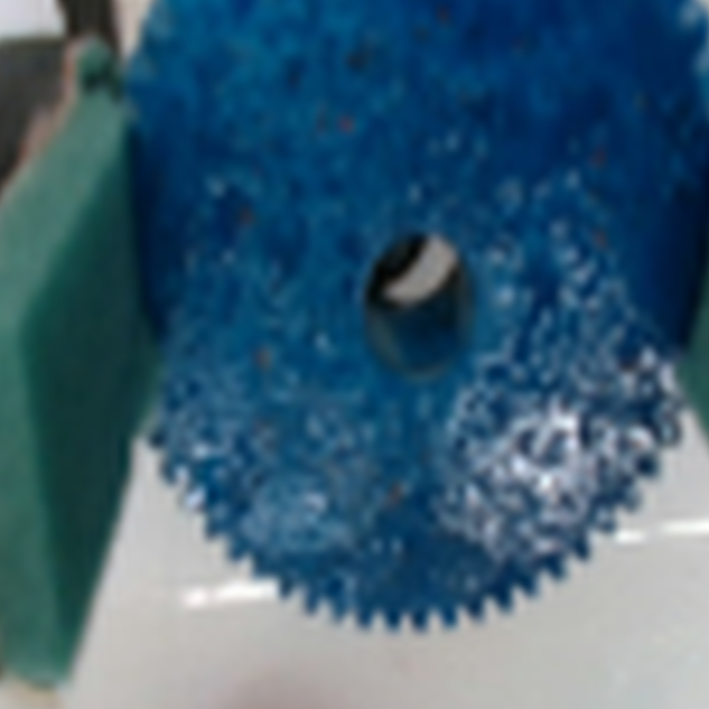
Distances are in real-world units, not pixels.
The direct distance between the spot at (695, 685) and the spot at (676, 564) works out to 0.086 meters.
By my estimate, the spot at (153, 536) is 0.323 meters from the camera.
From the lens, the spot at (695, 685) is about 0.345 meters away.
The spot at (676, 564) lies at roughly 0.323 meters from the camera.
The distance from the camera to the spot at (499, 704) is 0.341 meters.
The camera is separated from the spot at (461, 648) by 0.332 meters.
